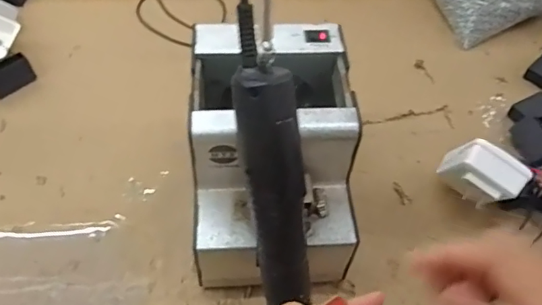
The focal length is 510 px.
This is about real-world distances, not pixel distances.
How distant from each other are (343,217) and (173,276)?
15.9cm

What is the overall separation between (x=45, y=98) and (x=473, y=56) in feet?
1.648

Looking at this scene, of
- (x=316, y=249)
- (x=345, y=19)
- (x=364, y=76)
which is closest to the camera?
(x=316, y=249)

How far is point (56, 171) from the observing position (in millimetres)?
502

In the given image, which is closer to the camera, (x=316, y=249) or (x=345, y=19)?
(x=316, y=249)

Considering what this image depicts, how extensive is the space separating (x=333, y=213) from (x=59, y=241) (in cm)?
24.7

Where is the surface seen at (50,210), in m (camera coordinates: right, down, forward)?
(-0.206, 0.055, 0.474)

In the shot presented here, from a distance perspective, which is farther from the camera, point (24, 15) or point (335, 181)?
point (24, 15)

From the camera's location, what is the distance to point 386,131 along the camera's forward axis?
54.5 centimetres

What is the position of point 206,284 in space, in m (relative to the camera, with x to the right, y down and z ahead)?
(-0.055, 0.112, 0.431)

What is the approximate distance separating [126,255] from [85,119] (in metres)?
0.171

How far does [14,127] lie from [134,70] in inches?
5.61

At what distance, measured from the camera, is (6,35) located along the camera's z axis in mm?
561

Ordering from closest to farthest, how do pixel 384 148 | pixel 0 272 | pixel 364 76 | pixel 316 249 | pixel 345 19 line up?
1. pixel 316 249
2. pixel 0 272
3. pixel 384 148
4. pixel 364 76
5. pixel 345 19

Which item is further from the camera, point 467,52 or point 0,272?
point 467,52

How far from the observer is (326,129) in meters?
0.364

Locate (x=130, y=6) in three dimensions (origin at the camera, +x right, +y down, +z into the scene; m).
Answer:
(-0.183, -0.191, 0.662)

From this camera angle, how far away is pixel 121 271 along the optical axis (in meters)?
0.440

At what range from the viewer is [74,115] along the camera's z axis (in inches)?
21.39

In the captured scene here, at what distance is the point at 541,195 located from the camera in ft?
1.508

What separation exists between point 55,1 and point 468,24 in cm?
52.4

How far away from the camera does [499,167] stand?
42.5 centimetres

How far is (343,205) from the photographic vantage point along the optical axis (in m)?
0.401
